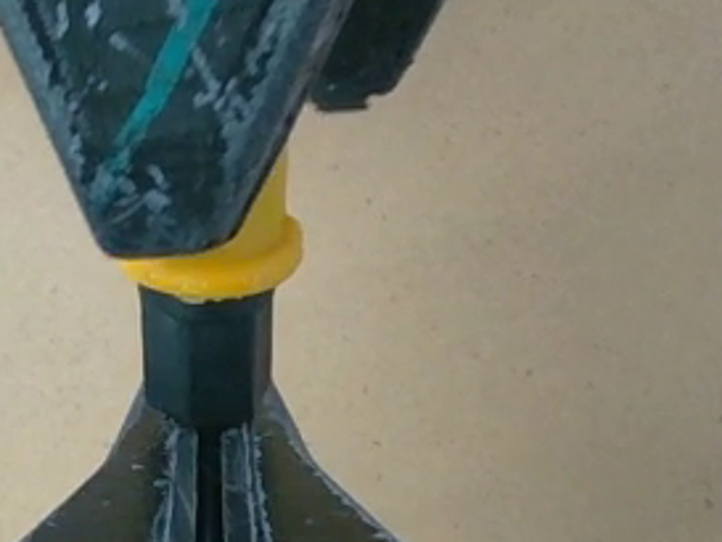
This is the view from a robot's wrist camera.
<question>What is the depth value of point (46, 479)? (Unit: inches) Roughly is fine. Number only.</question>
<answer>11</answer>
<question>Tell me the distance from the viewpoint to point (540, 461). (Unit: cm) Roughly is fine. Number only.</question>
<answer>29</answer>
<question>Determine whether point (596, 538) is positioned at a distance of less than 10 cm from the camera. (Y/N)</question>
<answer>N.</answer>
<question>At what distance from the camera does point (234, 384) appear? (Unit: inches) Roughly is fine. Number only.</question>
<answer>4</answer>
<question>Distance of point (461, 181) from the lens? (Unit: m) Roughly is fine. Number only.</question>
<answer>0.30</answer>
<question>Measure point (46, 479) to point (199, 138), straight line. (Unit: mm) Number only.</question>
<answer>219</answer>
